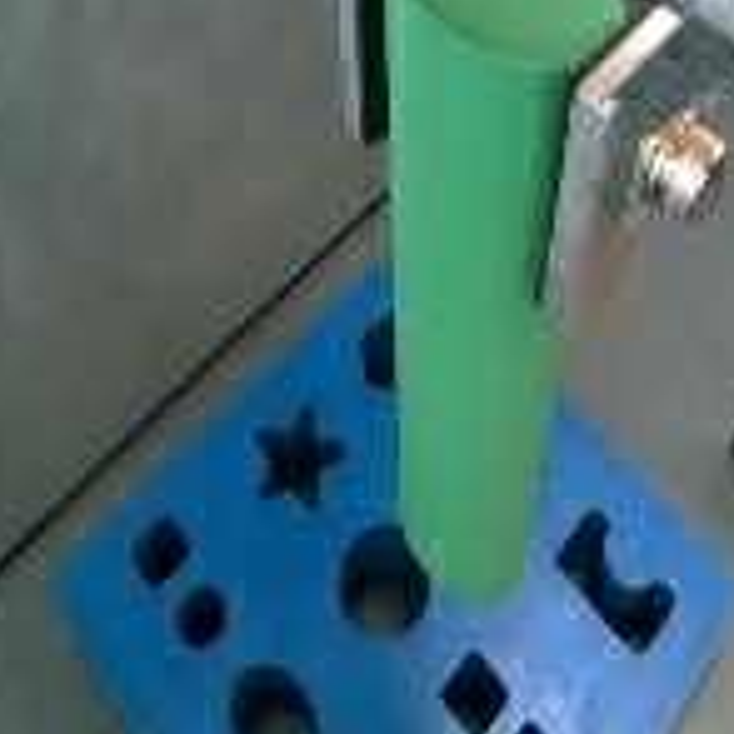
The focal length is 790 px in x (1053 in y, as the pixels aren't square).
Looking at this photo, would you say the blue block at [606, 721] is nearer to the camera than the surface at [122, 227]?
yes
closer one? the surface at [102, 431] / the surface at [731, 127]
surface at [102, 431]
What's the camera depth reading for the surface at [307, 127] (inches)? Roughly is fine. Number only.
20
